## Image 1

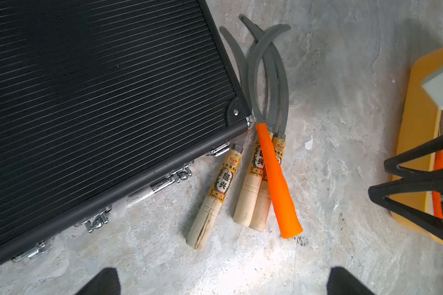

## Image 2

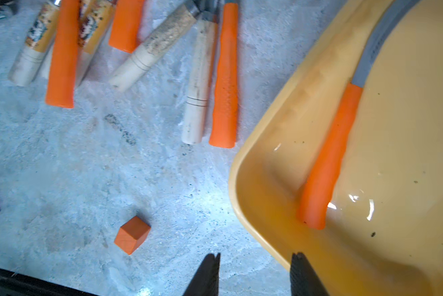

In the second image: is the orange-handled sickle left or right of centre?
Left.
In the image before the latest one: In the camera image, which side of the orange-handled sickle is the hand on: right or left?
Left.
